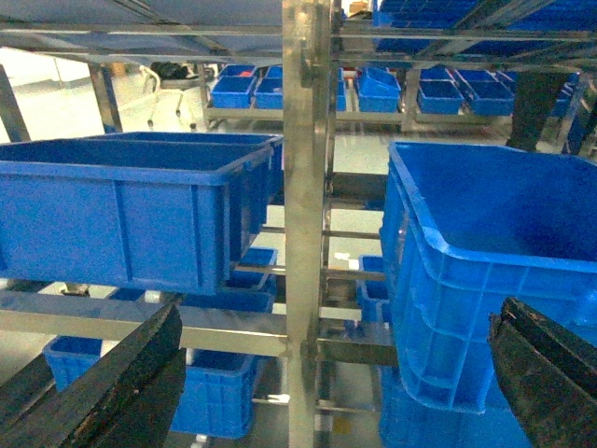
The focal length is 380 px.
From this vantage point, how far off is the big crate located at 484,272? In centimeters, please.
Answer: Depth: 28.4 centimeters.
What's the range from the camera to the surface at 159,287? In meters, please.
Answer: Around 0.523 meters.
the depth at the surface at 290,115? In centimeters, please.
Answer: About 33.6 centimeters from the camera.
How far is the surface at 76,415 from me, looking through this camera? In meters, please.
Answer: 0.066 meters from the camera.
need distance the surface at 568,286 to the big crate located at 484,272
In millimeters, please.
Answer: Looks like 62 millimeters.
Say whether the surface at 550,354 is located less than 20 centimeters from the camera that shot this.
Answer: yes
